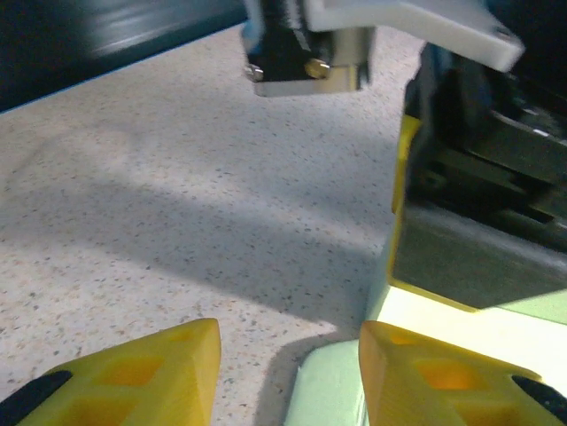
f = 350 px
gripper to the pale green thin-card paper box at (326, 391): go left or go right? I'm going with right.
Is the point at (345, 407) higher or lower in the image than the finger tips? The point at (345, 407) is lower in the image.
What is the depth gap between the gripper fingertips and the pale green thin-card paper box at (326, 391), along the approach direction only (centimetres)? Roughly 6.0 cm ahead of the tips.
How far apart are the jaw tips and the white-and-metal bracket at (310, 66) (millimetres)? The white-and-metal bracket at (310, 66) is 77 mm away.
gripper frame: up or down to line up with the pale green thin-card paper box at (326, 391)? Move down.
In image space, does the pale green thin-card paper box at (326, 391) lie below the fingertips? Yes.
